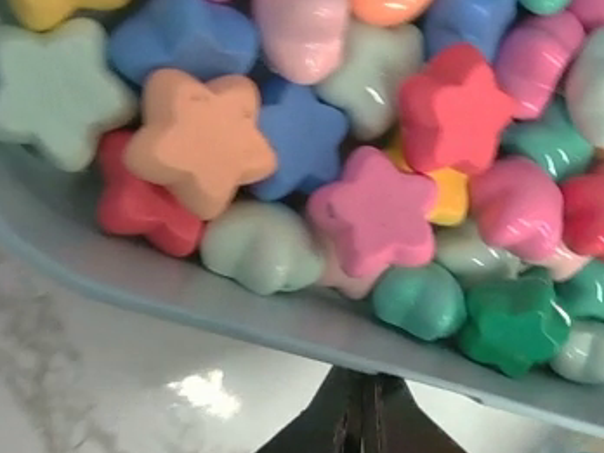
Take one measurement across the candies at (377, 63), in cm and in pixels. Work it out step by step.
True span ≈ 1.8 cm
Edges: (349, 116), (395, 29)
Span in the image = √((395 − 349)² + (116 − 29)²) = 98 px
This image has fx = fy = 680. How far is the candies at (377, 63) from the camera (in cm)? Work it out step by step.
Depth = focal length × true span ÷ span in the image = 680 × 1.8 ÷ 98 = 12.5 cm
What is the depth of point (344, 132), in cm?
12.5
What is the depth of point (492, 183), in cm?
13.6
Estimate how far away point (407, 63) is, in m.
0.12
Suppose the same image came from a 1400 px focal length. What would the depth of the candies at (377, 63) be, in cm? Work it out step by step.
Depth = focal length × true span ÷ span in the image = 1400 × 1.8 ÷ 98 = 25.7 cm
